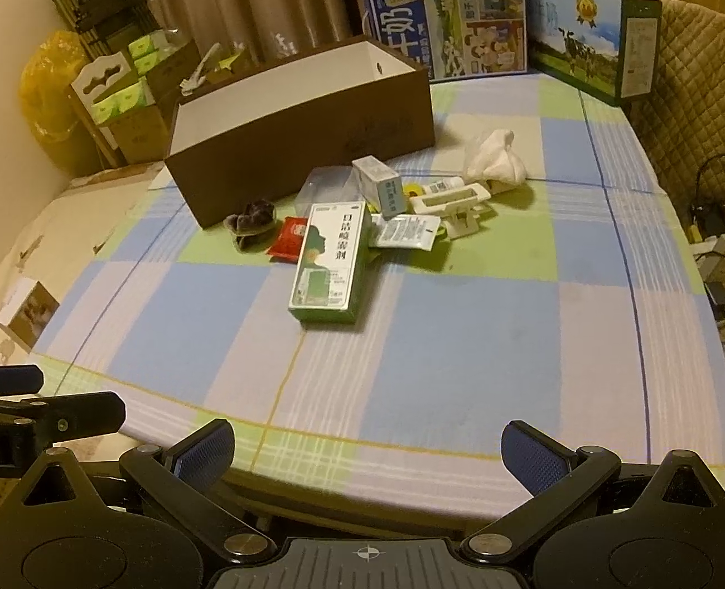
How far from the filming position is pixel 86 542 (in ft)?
0.155

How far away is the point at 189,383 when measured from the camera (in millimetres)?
375

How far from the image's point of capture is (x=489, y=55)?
0.656 metres

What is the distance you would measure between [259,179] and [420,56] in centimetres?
39.1

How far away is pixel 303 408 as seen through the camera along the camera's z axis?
33.4cm

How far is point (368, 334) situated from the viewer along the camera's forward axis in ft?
1.204

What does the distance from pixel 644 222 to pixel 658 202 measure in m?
0.059

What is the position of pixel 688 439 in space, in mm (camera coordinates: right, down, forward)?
(253, 107, 238)

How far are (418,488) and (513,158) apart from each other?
1.189 ft

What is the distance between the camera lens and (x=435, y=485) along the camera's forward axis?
275 mm

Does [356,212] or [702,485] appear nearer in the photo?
[702,485]

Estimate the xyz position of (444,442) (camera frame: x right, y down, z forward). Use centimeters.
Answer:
(6.1, 10.9, 29.3)

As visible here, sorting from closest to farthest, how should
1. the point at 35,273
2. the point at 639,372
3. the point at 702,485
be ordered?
the point at 702,485
the point at 639,372
the point at 35,273

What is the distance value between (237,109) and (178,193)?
177 millimetres

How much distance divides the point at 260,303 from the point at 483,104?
479 mm

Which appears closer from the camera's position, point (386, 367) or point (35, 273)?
point (386, 367)

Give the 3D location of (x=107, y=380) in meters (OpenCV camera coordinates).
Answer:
(-0.282, 0.090, 0.396)

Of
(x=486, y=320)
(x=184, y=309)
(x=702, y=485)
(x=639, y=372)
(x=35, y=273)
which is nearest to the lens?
(x=702, y=485)

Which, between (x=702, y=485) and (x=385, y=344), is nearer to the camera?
(x=702, y=485)

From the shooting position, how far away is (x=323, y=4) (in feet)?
3.884

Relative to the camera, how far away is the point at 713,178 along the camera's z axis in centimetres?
68.5

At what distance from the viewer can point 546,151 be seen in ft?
1.674

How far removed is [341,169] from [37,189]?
1.669m
